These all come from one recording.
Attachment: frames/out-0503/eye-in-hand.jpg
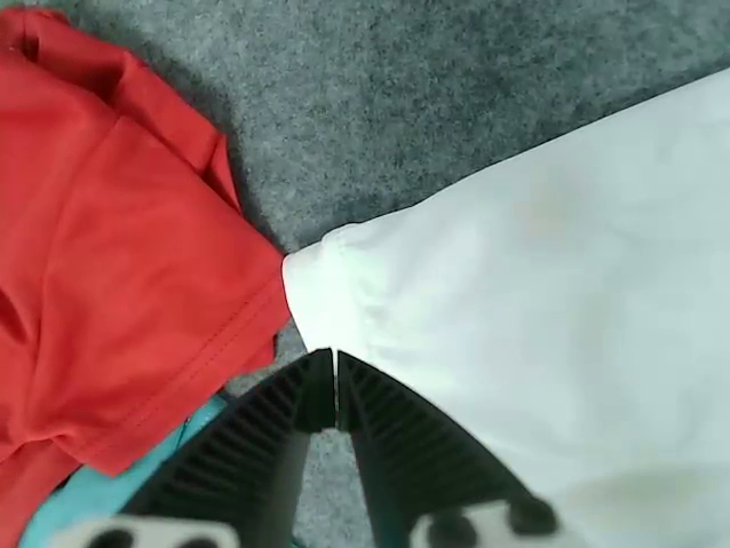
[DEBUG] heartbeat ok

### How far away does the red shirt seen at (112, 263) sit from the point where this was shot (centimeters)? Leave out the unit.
19.4

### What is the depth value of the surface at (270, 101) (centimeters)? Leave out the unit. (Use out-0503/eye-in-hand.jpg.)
20.7

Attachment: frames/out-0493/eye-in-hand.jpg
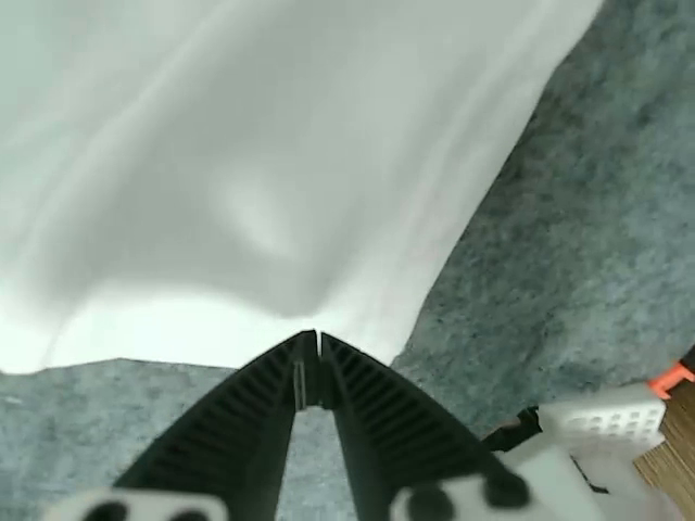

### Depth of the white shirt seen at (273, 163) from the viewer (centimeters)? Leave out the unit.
11.5

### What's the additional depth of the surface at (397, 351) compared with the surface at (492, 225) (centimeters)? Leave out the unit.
2.3

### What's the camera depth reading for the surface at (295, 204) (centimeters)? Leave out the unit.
12.4

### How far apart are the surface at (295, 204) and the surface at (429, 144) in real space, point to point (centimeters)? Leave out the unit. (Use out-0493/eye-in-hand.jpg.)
3.6

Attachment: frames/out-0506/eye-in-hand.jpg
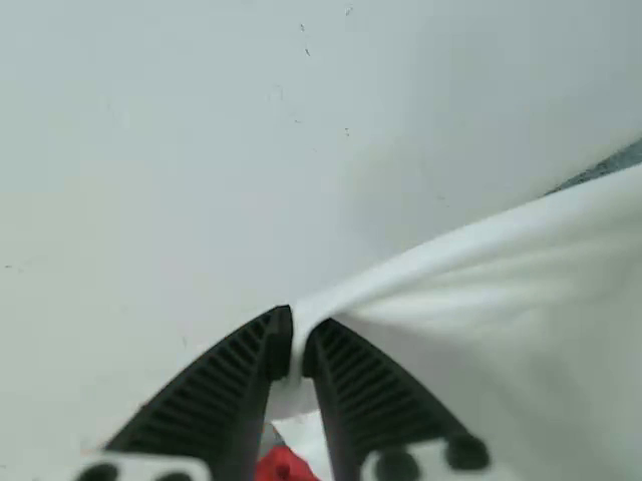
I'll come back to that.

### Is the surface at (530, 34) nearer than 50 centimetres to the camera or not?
Yes.

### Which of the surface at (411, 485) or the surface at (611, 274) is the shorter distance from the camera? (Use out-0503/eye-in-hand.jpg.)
surface at (411, 485)

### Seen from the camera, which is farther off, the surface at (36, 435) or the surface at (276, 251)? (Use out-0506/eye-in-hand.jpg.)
surface at (36, 435)

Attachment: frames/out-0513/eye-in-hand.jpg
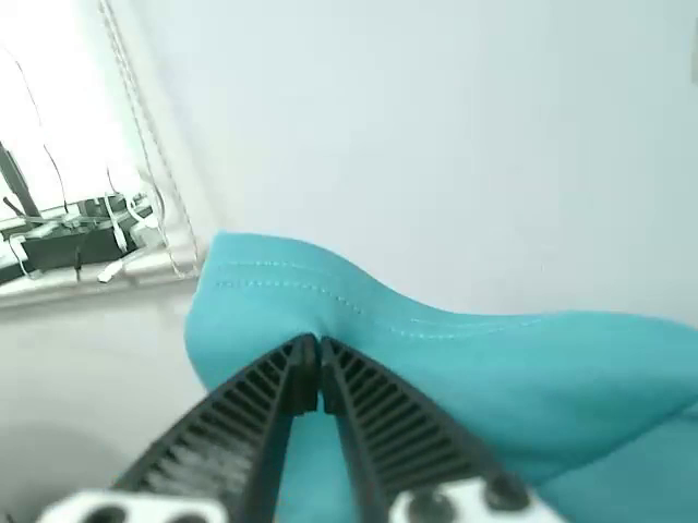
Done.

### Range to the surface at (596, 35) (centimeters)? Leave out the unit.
46.3

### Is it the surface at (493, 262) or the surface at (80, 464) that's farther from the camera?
surface at (80, 464)

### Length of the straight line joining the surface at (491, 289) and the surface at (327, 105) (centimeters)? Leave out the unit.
27.5

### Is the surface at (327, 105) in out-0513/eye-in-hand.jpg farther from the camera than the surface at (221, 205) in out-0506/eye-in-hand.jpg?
Yes.

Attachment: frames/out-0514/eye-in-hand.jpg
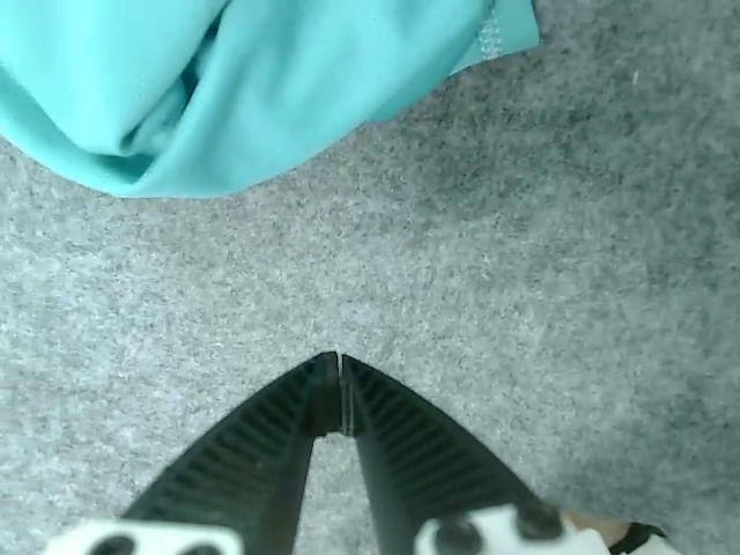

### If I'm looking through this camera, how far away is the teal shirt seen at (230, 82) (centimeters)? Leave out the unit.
13.2

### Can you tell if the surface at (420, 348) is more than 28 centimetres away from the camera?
No.

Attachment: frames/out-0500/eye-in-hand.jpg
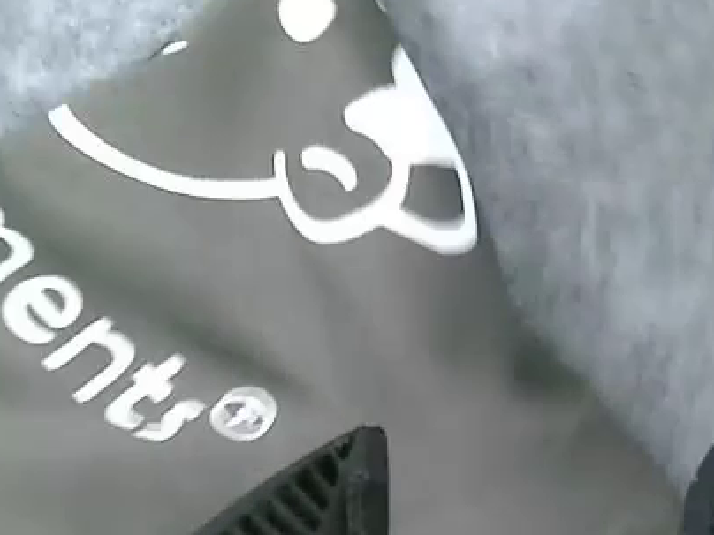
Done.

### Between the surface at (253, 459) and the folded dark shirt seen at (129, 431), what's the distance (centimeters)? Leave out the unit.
2.7

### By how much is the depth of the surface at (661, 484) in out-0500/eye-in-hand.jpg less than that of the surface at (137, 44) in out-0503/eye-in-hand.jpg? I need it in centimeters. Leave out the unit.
2.8

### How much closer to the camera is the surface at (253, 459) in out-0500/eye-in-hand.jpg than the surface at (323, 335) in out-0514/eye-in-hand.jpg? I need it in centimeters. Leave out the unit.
2.7

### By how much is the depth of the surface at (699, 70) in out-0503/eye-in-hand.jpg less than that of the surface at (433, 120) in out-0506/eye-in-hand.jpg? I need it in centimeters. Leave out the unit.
8.3

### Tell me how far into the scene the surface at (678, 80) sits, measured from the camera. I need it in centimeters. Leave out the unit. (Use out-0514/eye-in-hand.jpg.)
16.6

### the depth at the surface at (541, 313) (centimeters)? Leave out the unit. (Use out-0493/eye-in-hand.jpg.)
17.5

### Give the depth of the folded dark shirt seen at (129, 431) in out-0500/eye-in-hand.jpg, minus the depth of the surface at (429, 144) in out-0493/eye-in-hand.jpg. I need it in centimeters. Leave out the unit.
5.4

